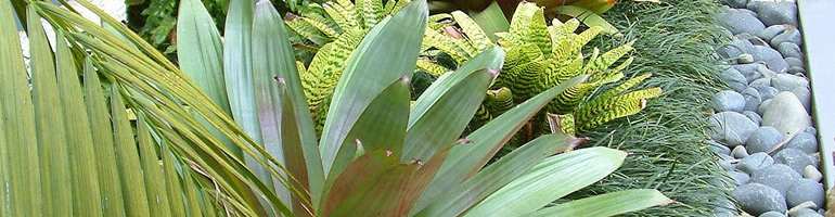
measured depth of the broad green leaf at (488, 142) (centimetres): 272
